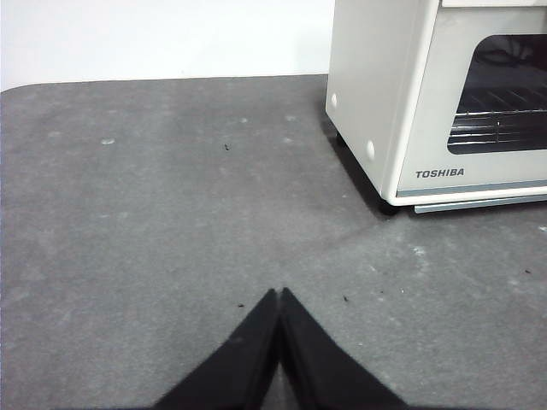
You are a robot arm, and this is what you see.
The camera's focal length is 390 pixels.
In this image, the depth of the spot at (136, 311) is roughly 265 millimetres.
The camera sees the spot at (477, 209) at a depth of 371 millimetres.
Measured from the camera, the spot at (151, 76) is 685 millimetres away.
